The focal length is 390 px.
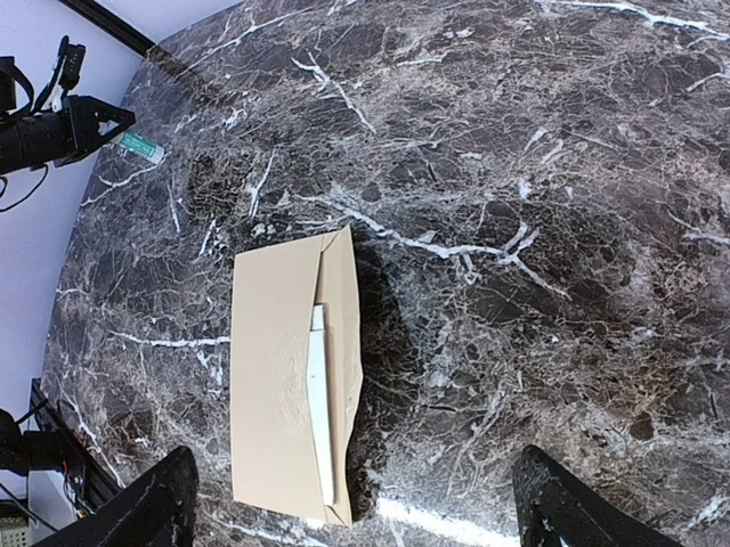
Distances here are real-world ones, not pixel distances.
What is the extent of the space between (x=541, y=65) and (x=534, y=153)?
0.08m

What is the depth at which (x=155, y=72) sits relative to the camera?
0.57m

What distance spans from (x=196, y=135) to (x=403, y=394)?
38.5 cm

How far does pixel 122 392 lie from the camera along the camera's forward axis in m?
0.39

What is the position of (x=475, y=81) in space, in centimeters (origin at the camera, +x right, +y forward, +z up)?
(9.6, 27.5, 15.3)

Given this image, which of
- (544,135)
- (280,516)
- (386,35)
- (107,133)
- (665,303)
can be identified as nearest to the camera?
(665,303)

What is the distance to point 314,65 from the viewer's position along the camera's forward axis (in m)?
0.36

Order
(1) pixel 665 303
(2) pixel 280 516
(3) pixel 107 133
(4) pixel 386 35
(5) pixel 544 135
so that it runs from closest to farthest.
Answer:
(1) pixel 665 303
(5) pixel 544 135
(2) pixel 280 516
(4) pixel 386 35
(3) pixel 107 133

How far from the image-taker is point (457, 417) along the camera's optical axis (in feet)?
0.74

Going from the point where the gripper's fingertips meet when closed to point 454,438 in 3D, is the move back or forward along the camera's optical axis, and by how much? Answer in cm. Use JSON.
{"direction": "forward", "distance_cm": 13.1}

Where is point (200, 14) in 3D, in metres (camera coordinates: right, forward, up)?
(-0.275, 0.554, 0.464)

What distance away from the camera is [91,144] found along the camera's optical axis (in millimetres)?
348

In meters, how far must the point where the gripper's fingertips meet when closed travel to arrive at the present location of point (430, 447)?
0.16

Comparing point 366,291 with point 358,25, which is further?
point 358,25

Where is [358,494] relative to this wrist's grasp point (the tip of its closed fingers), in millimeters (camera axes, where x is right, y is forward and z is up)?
(3, 149, -101)

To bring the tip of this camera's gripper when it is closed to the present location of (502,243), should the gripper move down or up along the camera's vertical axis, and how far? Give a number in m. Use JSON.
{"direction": "up", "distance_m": 0.072}

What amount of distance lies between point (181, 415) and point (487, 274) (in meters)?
0.30

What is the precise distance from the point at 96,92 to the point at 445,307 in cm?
76.7

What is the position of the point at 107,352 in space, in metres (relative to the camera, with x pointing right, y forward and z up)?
(-0.316, 0.427, -0.101)

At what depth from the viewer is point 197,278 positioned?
14.44 inches

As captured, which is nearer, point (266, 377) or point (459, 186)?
point (459, 186)

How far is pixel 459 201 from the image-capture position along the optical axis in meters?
0.26

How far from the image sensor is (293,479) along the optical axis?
26.3 centimetres

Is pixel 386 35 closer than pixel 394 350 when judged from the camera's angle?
No

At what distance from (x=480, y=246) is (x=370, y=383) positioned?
0.386 ft

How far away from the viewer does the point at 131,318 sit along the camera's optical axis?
16.21 inches

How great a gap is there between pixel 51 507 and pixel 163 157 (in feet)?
2.04
